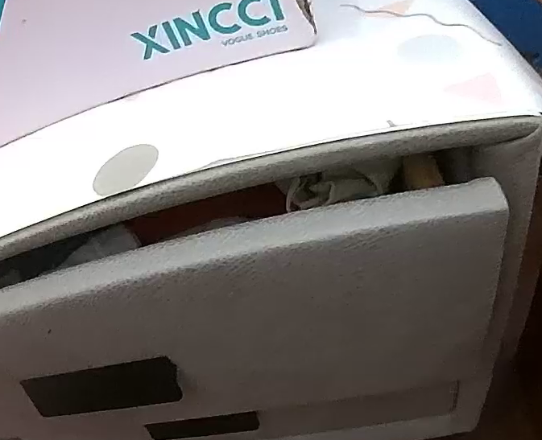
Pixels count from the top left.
Which is closest to the camera between the point at (344, 120) and the point at (26, 88)?
The point at (344, 120).
Which is closest to the camera between the point at (78, 43) and the point at (474, 104)?
The point at (474, 104).
Which is closest to the camera between the point at (138, 283) and the point at (431, 15)?
The point at (138, 283).
I'd like the distance from the camera to the pink XINCCI shoebox at (114, 21). A rough figure will do.
22 centimetres.
Is the separation between the point at (80, 57) and the camera under 9 centimetres? (Y/N)
N.
I need the actual distance from the pink XINCCI shoebox at (114, 21) to the point at (80, 57), not the on-screen one. A rough figure will do.
3 centimetres.
